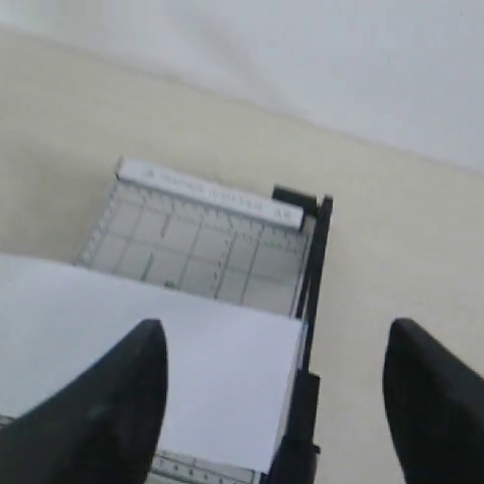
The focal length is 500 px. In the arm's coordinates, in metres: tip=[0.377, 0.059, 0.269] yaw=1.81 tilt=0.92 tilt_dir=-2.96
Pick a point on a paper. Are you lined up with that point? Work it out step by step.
Paper: pixel (37, 320)
Where the gripper would land if lowered vertically: (236, 471)
Offset right in the picture ≈ -0.150 m
Offset up in the picture ≈ 0.094 m
Picture right, in the arm's axes = (cos(yaw), sin(yaw)) = (cos(1.81), sin(1.81)) = (-0.237, 0.972)
Picture up, in the arm's axes = (-sin(yaw), cos(yaw)) = (-0.972, -0.237)
Move = offset right × picture right + offset up × picture up = -0.150 × (-0.237, 0.972) + 0.094 × (-0.972, -0.237) = (-0.056, -0.168) m
New position = tip + move = (0.377, 0.059) + (-0.056, -0.168) = (0.321, -0.109) m
Length of the move = √((-0.056)² + (-0.168)²) = 0.177 m
Lined up (within 0.02 m)? 0.177 ≥ 0.02, so no
